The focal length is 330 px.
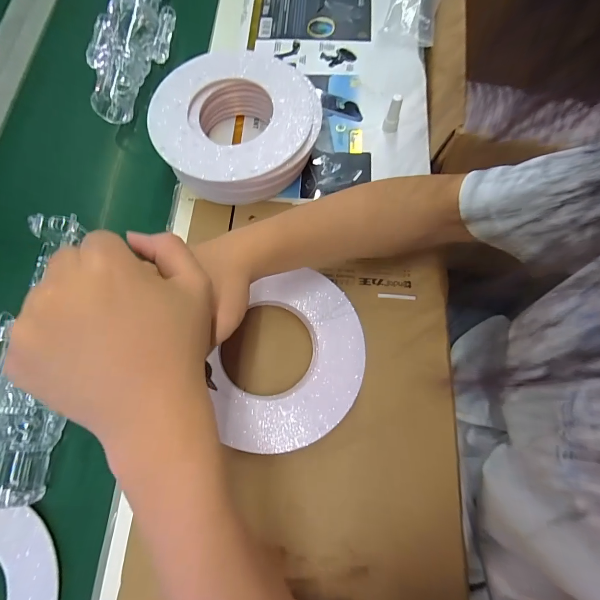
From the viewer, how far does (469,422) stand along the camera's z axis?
16.55 inches

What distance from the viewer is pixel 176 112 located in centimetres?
39.1

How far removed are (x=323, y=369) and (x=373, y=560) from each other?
7.25 inches

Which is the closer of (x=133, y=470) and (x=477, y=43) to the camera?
(x=133, y=470)

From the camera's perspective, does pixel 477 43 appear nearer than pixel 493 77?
Yes

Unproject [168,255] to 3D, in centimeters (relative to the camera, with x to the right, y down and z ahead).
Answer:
(-7.8, -2.6, 19.2)

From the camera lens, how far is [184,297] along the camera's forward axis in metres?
0.182

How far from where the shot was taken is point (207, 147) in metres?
0.378

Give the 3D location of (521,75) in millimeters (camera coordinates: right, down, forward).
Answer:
(514, -526, 810)

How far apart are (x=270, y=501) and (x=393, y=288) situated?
27.1 centimetres

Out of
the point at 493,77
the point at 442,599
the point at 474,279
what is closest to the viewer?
the point at 442,599

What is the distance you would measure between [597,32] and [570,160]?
2.305 feet

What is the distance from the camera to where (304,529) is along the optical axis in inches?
13.19

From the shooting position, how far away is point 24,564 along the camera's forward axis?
0.314 meters

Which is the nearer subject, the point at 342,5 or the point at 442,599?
the point at 442,599

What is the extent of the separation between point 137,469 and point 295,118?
38.3cm

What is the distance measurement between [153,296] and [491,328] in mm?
519

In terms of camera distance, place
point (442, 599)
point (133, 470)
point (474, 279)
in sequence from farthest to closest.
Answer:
1. point (474, 279)
2. point (442, 599)
3. point (133, 470)

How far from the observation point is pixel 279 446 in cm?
31.5

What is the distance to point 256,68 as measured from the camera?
41.5cm

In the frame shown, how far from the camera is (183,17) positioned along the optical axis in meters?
0.897

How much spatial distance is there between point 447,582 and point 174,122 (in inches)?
21.69

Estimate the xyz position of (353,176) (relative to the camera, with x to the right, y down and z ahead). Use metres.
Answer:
(0.071, -0.168, 0.459)
